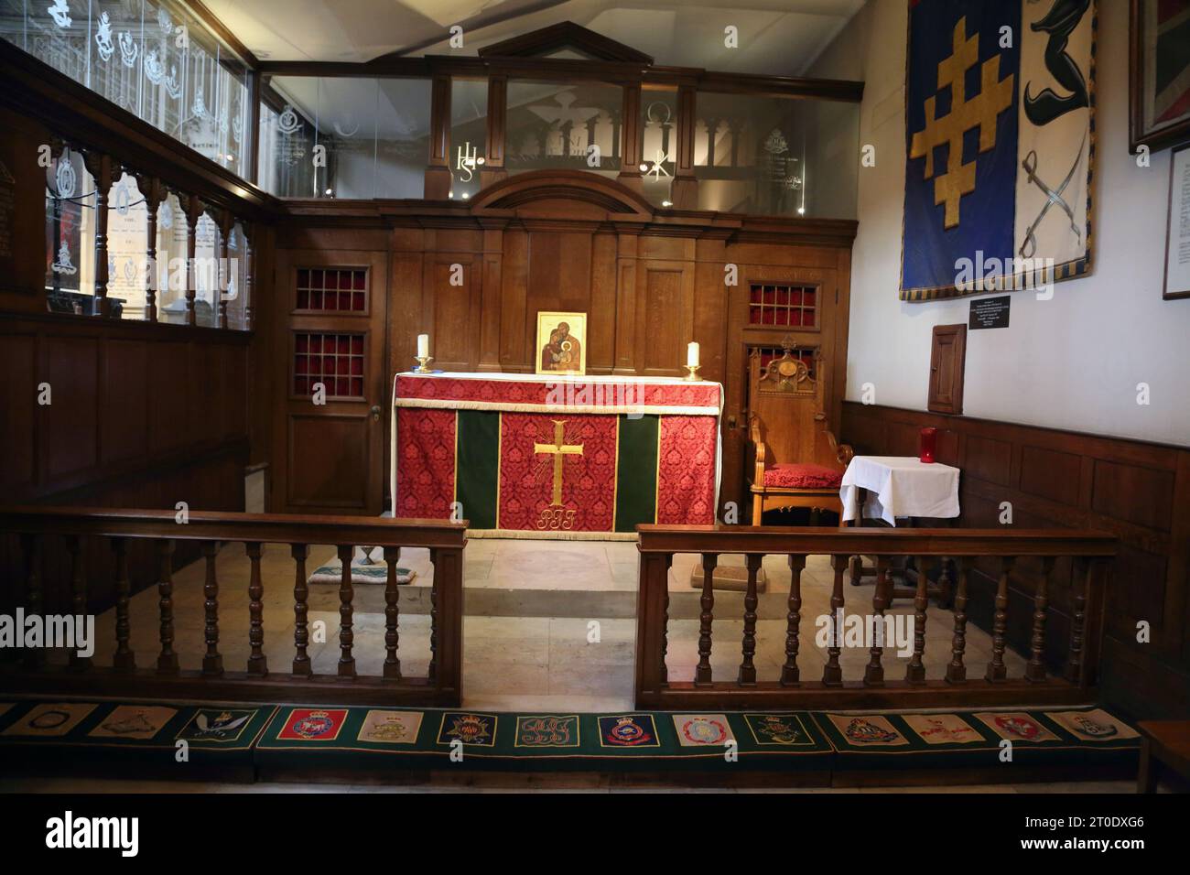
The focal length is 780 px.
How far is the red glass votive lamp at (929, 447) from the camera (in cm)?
482.0
